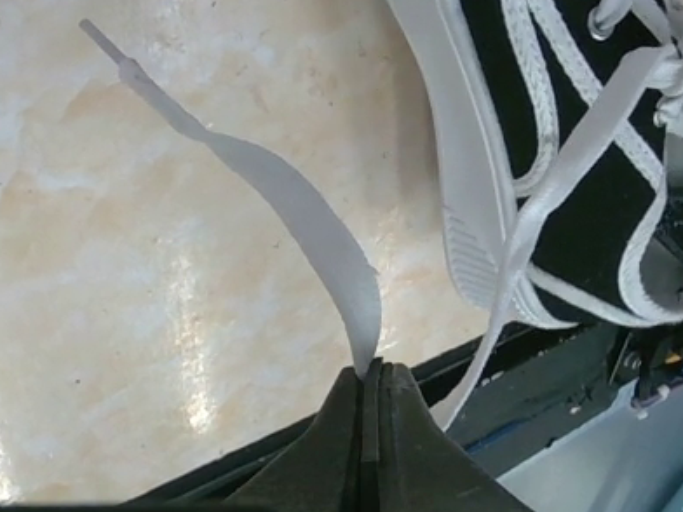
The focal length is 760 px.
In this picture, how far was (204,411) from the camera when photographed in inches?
12.14

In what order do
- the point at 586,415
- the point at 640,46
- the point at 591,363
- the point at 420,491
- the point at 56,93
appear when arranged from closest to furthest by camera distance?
the point at 420,491, the point at 56,93, the point at 640,46, the point at 591,363, the point at 586,415

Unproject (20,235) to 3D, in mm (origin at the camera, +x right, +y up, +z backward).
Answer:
(-91, 6, -217)

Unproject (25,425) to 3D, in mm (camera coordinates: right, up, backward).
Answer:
(-107, -58, -257)

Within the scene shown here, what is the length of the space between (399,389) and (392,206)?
0.598ft

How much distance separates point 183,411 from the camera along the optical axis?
301mm

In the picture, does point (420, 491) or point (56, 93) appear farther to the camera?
point (56, 93)

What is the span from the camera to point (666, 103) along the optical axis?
23.3 cm

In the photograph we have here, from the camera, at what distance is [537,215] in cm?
23.4

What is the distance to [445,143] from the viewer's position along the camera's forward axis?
241 millimetres

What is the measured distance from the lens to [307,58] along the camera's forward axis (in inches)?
9.40

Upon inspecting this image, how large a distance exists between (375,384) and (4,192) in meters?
0.13

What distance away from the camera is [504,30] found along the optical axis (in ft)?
0.68

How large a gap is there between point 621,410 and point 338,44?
0.47m

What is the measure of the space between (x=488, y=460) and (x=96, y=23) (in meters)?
0.39

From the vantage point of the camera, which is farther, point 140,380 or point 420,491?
point 140,380

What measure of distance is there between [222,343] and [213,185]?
0.240 ft

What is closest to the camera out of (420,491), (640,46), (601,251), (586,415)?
(420,491)

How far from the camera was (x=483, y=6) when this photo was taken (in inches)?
8.08

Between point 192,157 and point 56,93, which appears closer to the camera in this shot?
point 56,93

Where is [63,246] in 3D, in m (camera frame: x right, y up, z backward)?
(-0.082, 0.003, -0.227)

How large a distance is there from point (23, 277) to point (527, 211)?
6.04 inches

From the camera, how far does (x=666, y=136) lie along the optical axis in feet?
0.80
